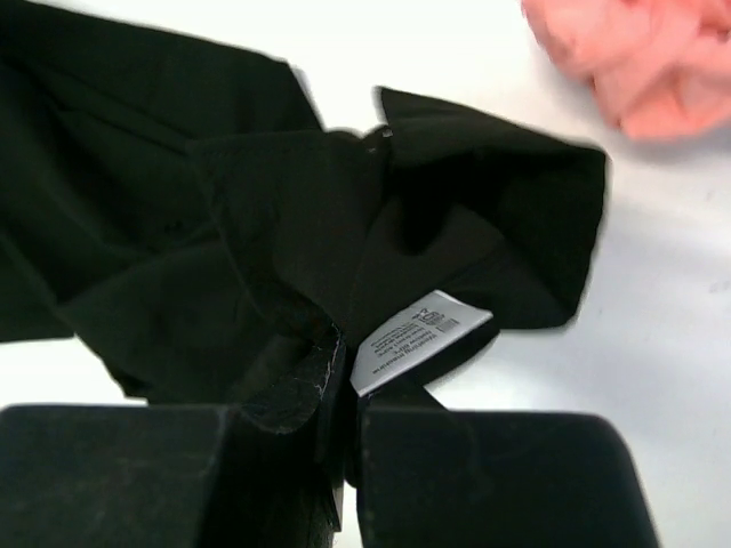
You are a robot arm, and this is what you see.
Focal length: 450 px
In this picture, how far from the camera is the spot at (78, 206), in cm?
It's roughly 34.1 cm from the lens.
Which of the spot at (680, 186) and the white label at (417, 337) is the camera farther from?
It would be the spot at (680, 186).
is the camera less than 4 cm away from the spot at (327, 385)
No
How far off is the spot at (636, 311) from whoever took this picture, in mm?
About 324 mm from the camera.
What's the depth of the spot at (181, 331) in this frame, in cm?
33.8 cm from the camera.
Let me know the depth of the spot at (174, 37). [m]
Somewhere near 0.342 m.
